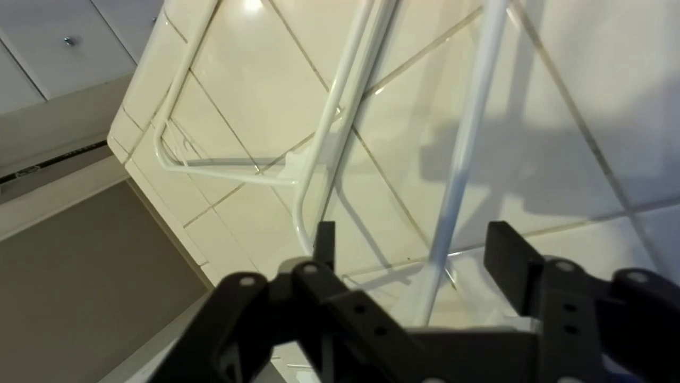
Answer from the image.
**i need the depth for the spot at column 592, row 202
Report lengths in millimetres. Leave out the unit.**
187

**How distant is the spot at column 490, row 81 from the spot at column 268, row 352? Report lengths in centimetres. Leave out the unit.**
15.4

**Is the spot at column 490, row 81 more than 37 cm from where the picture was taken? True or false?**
false

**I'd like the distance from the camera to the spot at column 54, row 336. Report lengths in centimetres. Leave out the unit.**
237.1

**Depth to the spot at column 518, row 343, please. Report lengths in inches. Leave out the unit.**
3.6

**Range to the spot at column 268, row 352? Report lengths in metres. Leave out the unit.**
0.118

